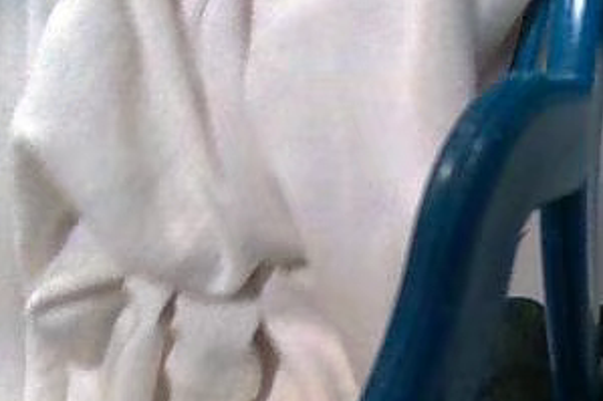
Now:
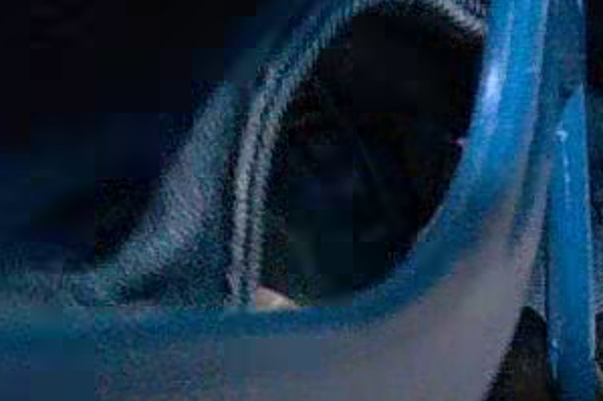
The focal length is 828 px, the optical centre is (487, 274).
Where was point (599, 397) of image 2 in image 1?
on the gripper
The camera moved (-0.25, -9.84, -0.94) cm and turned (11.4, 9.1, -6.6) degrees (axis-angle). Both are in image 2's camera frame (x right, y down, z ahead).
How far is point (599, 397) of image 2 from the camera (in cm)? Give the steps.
Same point in image 1: it moves with the camera, so can't triangulate
Depth by eye ≈ 7.3 cm
